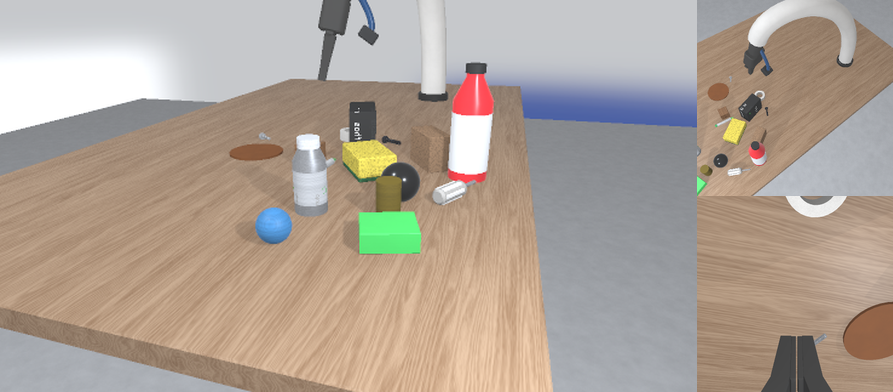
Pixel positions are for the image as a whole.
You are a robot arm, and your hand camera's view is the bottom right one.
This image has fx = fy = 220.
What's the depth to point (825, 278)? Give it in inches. 9.1 inches.
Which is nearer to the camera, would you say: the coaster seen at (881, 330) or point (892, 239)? Point (892, 239) is the nearer one.
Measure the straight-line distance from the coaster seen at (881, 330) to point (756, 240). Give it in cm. Roughly 19.3 centimeters in a straight line.
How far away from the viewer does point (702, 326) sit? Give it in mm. The depth is 252 millimeters.
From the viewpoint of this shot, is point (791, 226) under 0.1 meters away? No
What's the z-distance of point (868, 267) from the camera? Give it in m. Estimated at 0.228 meters.
